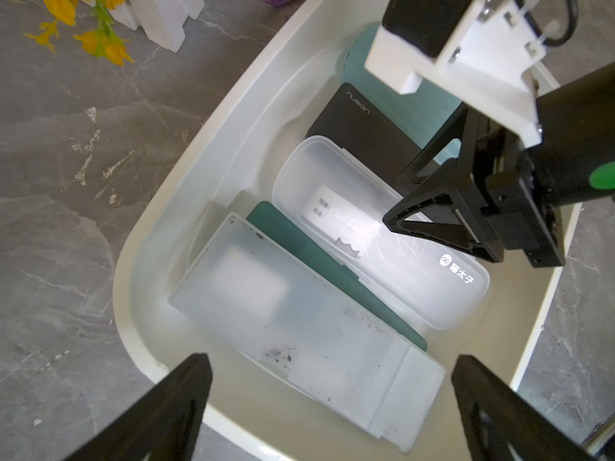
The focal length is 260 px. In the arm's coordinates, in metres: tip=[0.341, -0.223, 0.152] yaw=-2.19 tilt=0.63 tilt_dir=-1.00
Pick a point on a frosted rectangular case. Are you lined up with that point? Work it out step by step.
Frosted rectangular case: at (295, 331)
Going straight down, the gripper lands at: (292, 312)
Offset right in the image ≈ 0.003 m
Offset up in the image ≈ -0.013 m
Image right, in the arm's axes = (cos(yaw), sin(yaw)) = (cos(-2.19), sin(-2.19)) = (-0.580, -0.814)
Image up, in the arm's axes = (-sin(yaw), cos(yaw)) = (0.814, -0.580)
Move = offset right * image right + offset up * image up = 0.003 * (-0.580, -0.814) + (-0.013) * (0.814, -0.580) = (-0.012, 0.005) m
Target = tip + move = (0.341, -0.223) + (-0.012, 0.005) = (0.329, -0.218) m
Length of the move = sqrt((-0.012)^2 + 0.005^2) = 0.013 m
Lined up (within 0.02 m)? 0.013 < 0.02, so yes
